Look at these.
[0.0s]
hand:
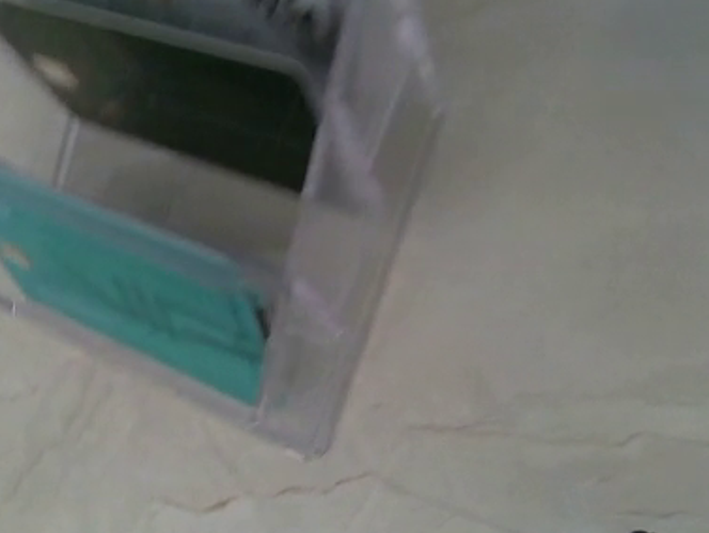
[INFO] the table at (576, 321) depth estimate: 17.0cm.
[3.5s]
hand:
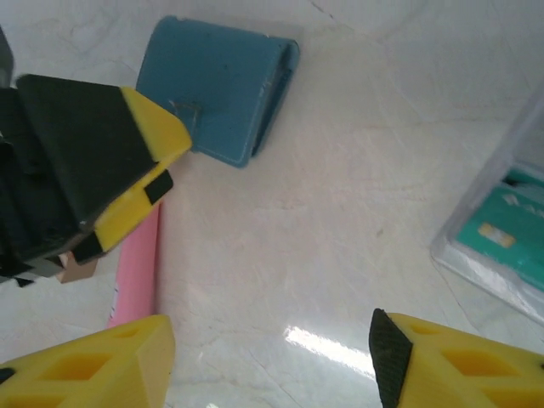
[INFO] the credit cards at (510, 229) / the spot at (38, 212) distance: 16.8cm.
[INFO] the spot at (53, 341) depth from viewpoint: 37.5cm.
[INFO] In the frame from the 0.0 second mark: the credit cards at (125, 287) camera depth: 16.5cm.
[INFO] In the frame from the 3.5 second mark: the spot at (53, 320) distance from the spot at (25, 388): 38.7cm.
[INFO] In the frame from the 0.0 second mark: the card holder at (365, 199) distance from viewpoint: 16.9cm.
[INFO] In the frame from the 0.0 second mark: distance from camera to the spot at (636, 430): 16.6cm.
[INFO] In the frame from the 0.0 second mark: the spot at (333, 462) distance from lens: 18.9cm.
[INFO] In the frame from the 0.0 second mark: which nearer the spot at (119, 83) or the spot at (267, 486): The spot at (119, 83).
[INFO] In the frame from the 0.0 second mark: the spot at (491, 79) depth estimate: 17.7cm.
